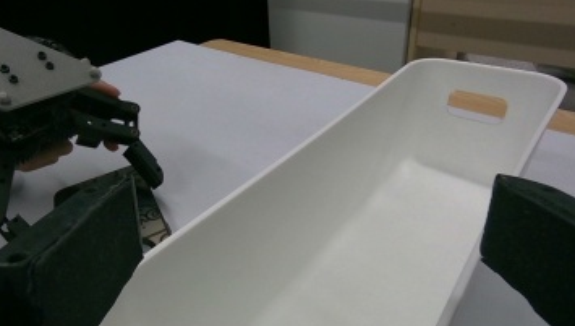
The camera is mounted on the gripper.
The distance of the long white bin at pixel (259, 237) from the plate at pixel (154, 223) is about 12.3 centimeters.
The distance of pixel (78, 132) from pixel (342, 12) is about 153.0 centimeters.
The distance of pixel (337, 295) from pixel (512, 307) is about 9.9 centimeters.
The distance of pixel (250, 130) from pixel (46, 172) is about 21.5 centimeters.
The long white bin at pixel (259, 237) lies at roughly 18.0 centimeters from the camera.
